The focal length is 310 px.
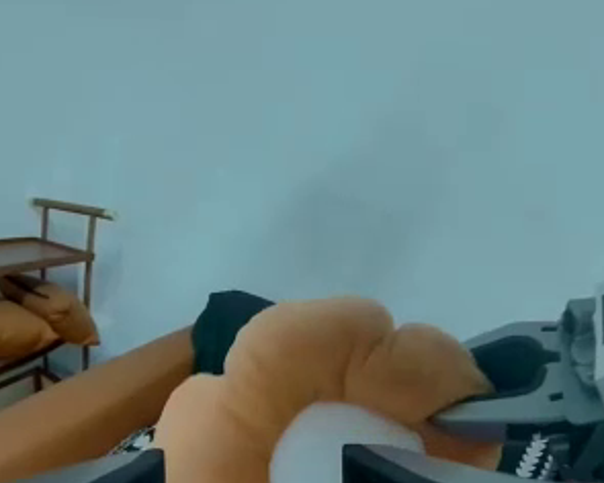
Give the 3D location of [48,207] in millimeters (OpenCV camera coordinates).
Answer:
(-764, -136, 771)

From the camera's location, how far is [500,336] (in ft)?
0.790

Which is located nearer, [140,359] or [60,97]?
[140,359]

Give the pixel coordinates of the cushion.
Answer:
(283, 469)

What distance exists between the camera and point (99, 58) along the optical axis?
2.954 ft

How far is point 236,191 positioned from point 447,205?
0.508 meters

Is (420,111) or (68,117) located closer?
(420,111)

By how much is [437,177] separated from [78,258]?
0.902 meters

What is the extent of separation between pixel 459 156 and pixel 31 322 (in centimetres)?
100.3

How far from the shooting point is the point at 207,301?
0.832 meters

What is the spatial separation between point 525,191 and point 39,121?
1.307m

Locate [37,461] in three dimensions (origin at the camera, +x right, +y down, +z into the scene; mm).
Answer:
(-363, 295, 263)

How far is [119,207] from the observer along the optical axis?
901 millimetres

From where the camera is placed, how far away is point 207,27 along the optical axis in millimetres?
810

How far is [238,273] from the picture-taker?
0.805 meters

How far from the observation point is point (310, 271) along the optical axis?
2.489 feet

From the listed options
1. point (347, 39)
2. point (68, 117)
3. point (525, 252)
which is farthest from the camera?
point (68, 117)

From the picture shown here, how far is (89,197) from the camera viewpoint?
0.933m
